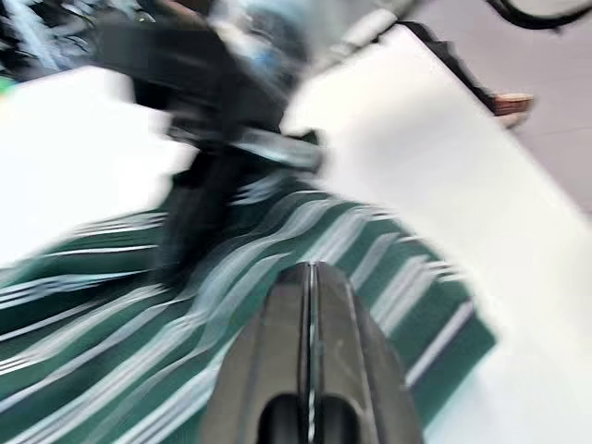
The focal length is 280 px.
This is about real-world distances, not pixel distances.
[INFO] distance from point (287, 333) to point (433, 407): 3.3 inches.
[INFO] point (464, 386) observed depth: 4.3 inches.
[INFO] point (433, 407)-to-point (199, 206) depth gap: 1.5 inches.
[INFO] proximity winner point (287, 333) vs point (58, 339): Point (287, 333).
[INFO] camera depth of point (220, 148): 5.6 inches.
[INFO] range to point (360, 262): 4.9 inches.
